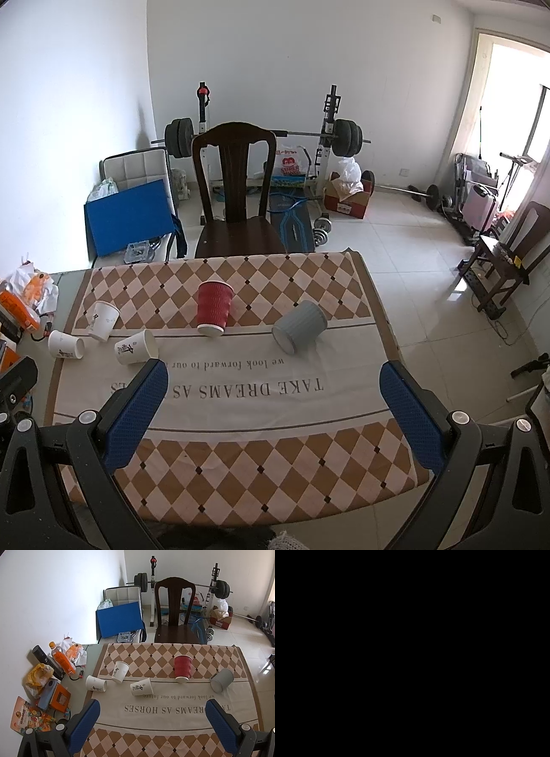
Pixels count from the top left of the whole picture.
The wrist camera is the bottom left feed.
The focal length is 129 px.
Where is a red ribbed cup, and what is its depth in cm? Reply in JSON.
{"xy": [183, 669], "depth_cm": 57.4}
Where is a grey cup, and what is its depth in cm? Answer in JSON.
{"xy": [222, 680], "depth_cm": 50.9}
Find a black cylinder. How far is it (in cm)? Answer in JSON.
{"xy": [46, 661], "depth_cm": 48.7}
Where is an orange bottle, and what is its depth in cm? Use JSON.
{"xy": [62, 658], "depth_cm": 53.0}
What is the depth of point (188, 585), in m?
1.093
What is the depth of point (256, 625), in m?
2.155
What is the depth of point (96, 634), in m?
1.184
